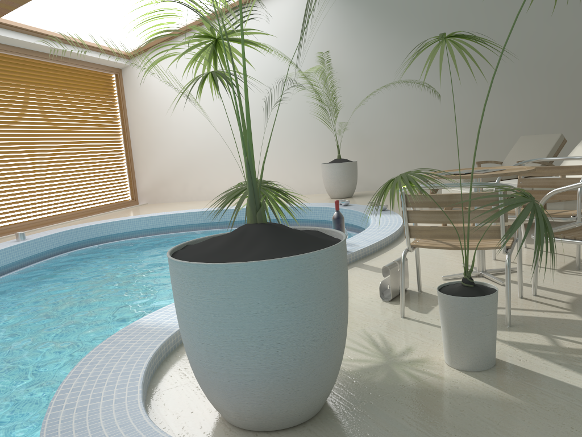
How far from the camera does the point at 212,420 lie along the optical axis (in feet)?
6.18

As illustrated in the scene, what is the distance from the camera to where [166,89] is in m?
10.9

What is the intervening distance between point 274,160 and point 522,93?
4.82 m

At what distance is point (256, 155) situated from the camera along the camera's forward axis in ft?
34.6

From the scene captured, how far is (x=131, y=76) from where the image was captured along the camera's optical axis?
1104 centimetres

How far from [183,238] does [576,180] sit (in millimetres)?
5552

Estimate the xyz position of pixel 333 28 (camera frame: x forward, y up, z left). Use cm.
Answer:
(972, 365, -82)

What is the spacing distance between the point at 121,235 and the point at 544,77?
775 cm

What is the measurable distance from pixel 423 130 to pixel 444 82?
94 centimetres

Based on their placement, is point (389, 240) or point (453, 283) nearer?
point (453, 283)

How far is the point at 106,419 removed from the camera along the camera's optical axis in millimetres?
1803

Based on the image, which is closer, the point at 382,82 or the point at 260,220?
the point at 260,220

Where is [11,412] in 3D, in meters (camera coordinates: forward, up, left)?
(2.63, -1.01, 1.46)

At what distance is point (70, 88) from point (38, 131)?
132 cm

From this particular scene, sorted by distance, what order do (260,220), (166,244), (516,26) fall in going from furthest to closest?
(516,26), (166,244), (260,220)

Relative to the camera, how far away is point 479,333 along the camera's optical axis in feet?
6.74

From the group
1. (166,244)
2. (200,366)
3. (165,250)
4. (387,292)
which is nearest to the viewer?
(200,366)

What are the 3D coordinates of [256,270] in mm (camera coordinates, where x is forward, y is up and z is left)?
(1554, -160, 108)

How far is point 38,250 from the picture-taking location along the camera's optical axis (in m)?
6.76

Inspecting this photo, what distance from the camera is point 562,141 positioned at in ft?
22.3

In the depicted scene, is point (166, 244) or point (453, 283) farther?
point (166, 244)

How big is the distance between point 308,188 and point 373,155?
1.48m

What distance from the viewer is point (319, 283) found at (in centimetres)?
164
